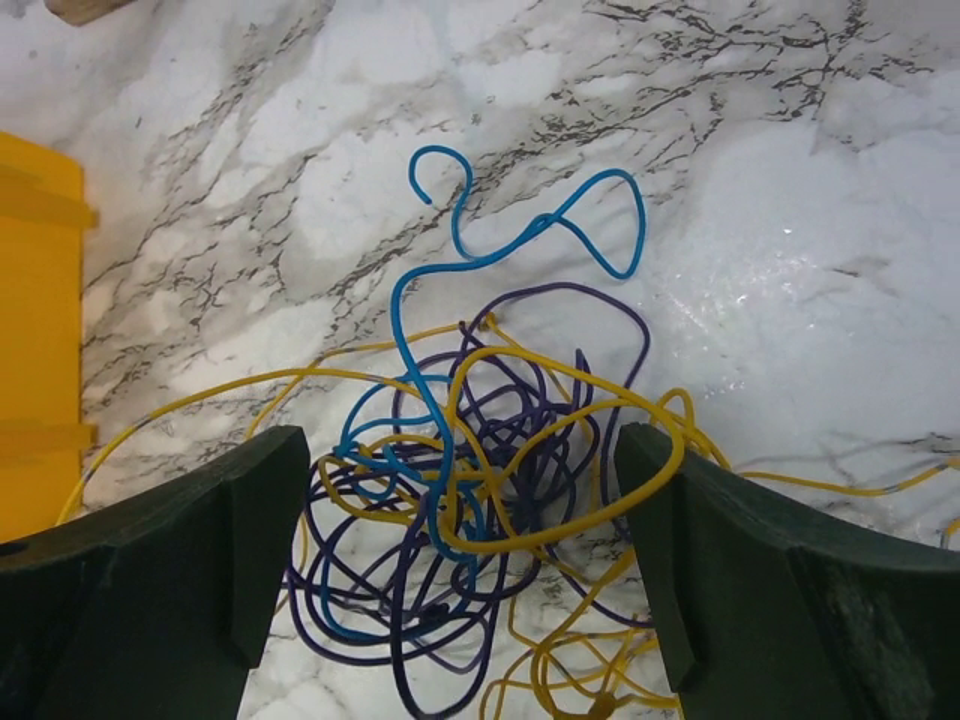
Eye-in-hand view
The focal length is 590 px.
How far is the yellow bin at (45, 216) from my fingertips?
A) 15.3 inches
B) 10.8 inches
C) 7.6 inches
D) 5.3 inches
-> C)
